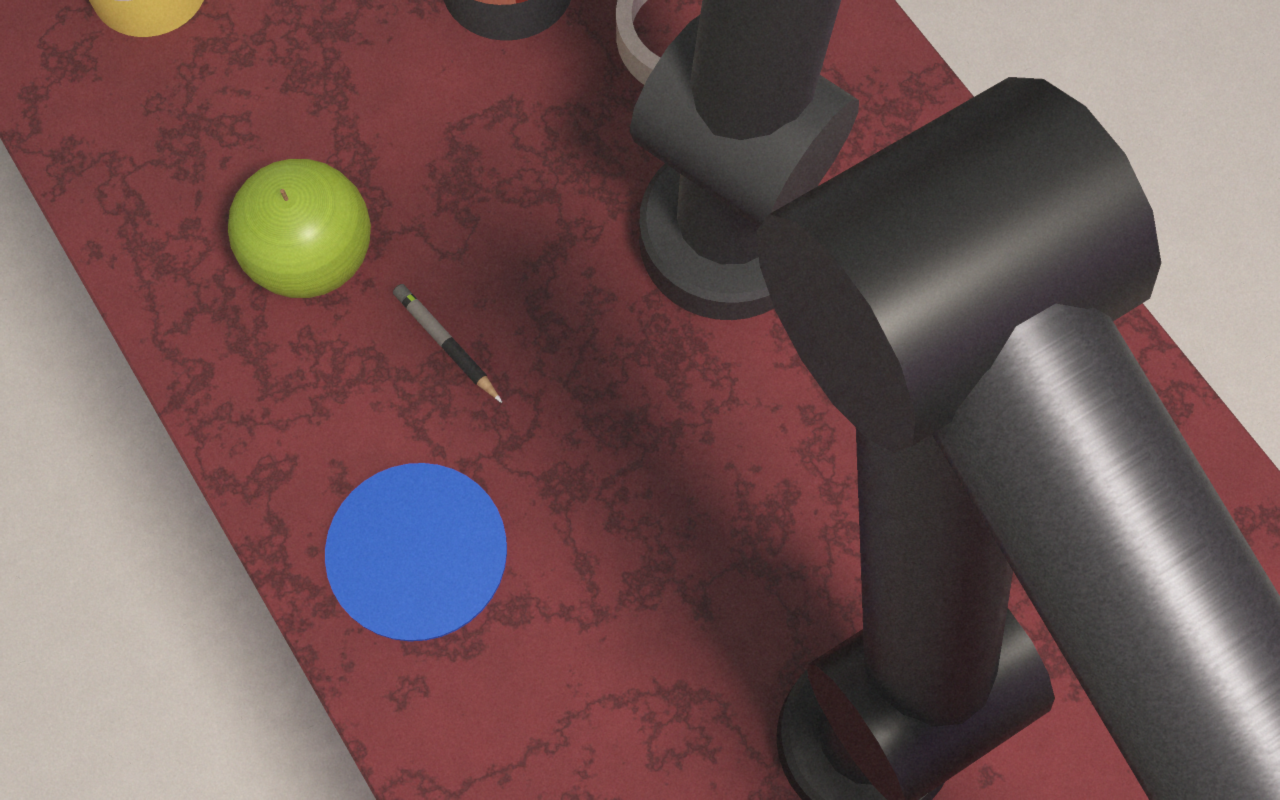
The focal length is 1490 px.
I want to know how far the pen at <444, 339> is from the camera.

88.5 centimeters

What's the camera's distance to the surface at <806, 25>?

66.0 centimeters

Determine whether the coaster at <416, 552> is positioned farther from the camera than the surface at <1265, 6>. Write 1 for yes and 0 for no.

0

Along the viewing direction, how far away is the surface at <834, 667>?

61.5 centimeters

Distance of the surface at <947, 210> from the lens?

35.9 centimeters

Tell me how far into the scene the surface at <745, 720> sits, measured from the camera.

82.1 centimeters

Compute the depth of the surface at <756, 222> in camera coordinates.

77.2 centimeters

